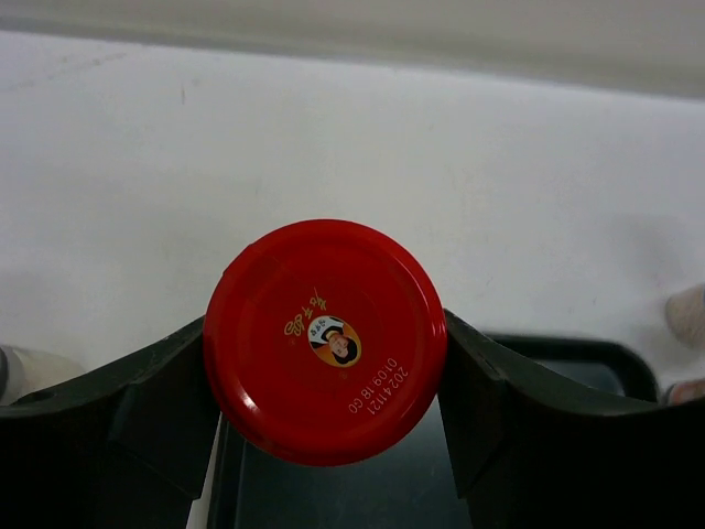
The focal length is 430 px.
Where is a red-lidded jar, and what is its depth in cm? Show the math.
Location: (324, 330)
Endpoints: (325, 220), (325, 465)
Apparent size = 465 - 220 = 245 px
Physical size: about 6.5 cm
Distance = focal length * physical size / apparent size = 430 * 6.5 / 245 = 11.4 cm
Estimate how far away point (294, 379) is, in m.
0.114
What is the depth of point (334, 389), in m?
0.113
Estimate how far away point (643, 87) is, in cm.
51.8
